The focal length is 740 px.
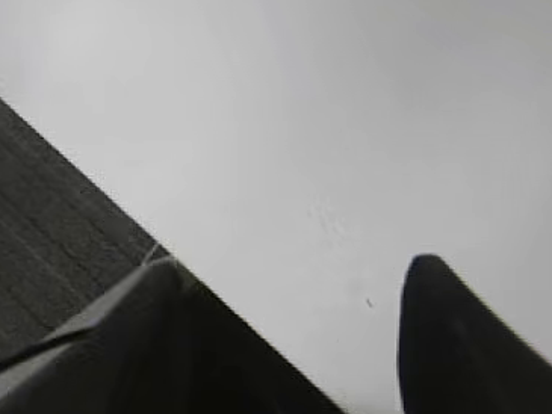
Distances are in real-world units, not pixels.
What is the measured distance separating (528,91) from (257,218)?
0.11 meters

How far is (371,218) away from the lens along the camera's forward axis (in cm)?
27.4

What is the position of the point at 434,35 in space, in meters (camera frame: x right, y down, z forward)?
(0.058, -0.062, 0.265)

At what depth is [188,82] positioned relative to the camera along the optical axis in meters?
0.30

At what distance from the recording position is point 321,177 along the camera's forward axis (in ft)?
0.93

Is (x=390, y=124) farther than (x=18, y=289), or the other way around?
(x=18, y=289)

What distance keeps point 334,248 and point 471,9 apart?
10.0cm

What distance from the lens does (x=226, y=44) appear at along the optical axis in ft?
0.98

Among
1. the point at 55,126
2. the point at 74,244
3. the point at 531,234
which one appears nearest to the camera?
the point at 531,234

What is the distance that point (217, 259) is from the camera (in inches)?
11.78

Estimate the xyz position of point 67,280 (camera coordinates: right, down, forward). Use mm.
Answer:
(-323, 113, 1176)

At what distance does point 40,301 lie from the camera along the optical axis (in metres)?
1.19

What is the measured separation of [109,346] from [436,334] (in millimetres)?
41

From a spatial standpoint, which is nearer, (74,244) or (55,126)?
(55,126)

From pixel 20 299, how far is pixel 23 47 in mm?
945

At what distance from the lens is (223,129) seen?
0.30 metres

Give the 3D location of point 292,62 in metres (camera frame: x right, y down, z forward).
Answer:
(0.006, -0.056, 0.287)

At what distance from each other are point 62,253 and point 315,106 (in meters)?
0.97

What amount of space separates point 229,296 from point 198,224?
3.2 cm

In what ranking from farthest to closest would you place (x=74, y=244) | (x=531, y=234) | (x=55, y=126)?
(x=74, y=244) → (x=55, y=126) → (x=531, y=234)

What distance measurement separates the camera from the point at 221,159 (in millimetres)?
299

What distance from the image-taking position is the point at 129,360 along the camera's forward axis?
9.0cm

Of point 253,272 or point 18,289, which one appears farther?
point 18,289
